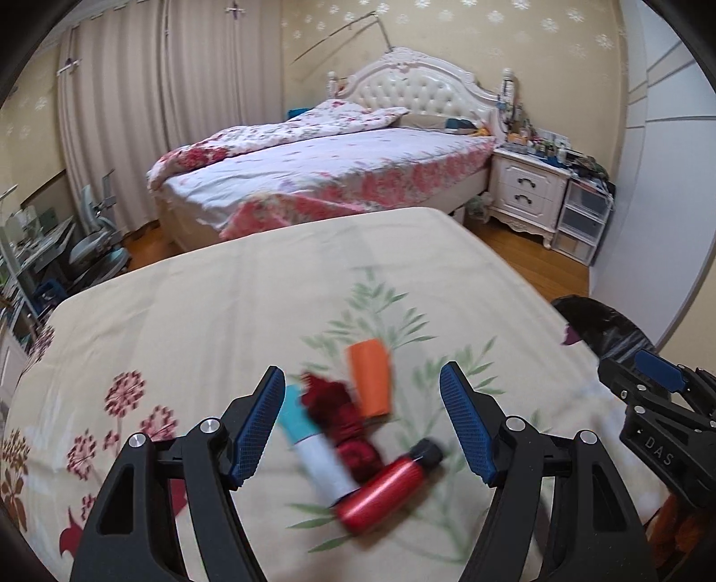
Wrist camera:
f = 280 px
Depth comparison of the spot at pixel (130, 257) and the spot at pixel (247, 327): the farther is the spot at pixel (130, 257).
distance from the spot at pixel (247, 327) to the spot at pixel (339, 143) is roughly 115 cm
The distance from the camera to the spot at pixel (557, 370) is 19 cm.
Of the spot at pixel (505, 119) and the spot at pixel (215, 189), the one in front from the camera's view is the spot at pixel (215, 189).
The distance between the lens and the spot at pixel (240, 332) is 24 cm.
